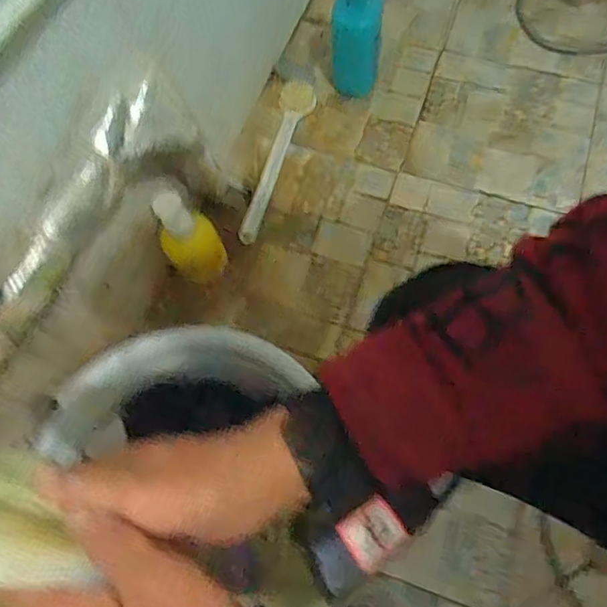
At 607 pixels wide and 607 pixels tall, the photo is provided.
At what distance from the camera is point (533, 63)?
1054 millimetres

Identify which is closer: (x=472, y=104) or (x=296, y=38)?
(x=472, y=104)

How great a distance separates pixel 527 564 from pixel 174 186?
68.4cm

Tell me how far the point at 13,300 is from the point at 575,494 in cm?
49.1

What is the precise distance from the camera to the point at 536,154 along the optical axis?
93.8 cm

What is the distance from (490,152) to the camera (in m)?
0.945

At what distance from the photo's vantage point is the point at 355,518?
0.260 metres

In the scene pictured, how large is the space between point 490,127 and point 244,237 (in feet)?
1.664

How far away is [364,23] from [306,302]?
510 millimetres

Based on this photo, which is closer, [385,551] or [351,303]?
[385,551]

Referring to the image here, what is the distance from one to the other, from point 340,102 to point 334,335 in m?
0.531

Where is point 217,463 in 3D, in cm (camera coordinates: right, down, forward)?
(-4.1, 7.7, 25.9)

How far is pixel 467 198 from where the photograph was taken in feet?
3.016

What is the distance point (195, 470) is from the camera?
0.258m

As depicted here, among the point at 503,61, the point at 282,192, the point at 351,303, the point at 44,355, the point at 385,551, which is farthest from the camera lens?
the point at 503,61

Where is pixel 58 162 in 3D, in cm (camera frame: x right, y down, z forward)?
(-24.7, -14.2, 54.6)

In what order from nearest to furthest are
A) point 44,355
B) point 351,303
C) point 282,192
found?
point 44,355
point 351,303
point 282,192

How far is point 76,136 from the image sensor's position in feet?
1.787

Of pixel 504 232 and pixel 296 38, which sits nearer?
pixel 504 232

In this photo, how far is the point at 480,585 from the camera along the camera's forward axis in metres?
0.671

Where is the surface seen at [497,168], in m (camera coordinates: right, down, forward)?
(0.349, -0.242, 0.928)

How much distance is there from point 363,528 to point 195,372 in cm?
47.1

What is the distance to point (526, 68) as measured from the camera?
1047 millimetres
